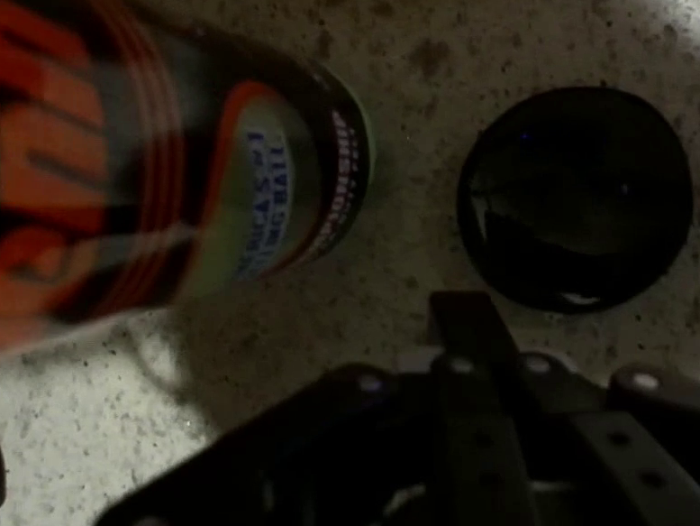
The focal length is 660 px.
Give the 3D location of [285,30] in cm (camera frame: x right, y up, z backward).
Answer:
(-2.6, 9.4, -26.6)

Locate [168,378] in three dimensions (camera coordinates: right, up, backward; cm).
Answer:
(-8.5, -5.4, -30.8)

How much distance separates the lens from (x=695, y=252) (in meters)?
0.22

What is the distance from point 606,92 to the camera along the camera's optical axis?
0.711 feet

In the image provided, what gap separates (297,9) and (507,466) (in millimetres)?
218

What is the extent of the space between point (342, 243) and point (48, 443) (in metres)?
0.20

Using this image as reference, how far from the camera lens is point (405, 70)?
24.9 cm

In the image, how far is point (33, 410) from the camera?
1.125ft

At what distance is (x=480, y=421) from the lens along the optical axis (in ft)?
0.33

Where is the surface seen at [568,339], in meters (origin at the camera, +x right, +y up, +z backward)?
(0.078, -0.028, -0.240)

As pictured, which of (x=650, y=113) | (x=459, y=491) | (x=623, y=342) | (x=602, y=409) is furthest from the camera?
(x=623, y=342)

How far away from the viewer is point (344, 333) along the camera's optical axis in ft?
0.89

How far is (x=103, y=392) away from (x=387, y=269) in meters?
0.16

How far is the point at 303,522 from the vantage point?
0.11 meters

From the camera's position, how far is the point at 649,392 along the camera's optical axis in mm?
117

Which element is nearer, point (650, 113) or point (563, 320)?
point (650, 113)

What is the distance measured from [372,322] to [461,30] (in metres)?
0.12

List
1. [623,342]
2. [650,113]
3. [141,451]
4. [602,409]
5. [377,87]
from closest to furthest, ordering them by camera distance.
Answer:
[602,409], [650,113], [623,342], [377,87], [141,451]

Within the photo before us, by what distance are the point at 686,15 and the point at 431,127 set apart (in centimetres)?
8.9

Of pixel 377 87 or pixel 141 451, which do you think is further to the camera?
pixel 141 451

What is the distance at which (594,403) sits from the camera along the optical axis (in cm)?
11.2

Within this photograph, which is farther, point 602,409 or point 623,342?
point 623,342

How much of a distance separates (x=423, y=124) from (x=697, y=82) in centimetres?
9.1
